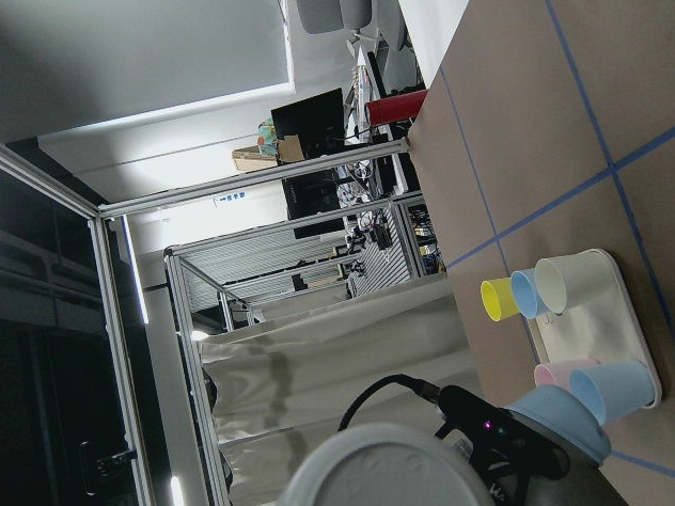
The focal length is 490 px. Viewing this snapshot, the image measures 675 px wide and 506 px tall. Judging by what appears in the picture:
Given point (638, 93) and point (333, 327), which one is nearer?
point (638, 93)

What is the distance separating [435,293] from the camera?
195.0cm

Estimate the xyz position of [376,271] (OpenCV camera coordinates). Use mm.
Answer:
(219, 105, 2772)

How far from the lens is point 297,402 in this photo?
74.91 inches

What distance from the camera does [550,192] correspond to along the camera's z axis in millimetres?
778

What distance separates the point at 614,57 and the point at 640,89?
5.4 centimetres

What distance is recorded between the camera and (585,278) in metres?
0.652

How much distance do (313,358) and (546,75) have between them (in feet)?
4.741

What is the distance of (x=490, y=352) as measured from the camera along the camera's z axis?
1232mm

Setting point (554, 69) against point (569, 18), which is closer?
point (569, 18)

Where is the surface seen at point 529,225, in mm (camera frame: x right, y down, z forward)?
(339, -48, 871)

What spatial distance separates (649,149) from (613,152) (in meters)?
0.061

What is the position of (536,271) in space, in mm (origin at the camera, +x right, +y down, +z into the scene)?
(287, 27, 709)

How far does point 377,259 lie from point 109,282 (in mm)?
1548

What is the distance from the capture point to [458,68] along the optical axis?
39.35 inches

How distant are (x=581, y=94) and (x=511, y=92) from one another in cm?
18.8

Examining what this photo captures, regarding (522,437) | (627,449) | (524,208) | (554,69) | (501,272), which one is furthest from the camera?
(501,272)

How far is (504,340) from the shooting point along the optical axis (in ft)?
3.656

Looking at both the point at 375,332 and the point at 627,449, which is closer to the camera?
the point at 627,449

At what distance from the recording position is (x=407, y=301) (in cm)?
194.7

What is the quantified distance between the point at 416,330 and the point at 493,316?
105.3 cm

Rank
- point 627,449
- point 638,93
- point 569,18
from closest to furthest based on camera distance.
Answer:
point 638,93 → point 569,18 → point 627,449

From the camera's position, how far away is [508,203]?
929 mm
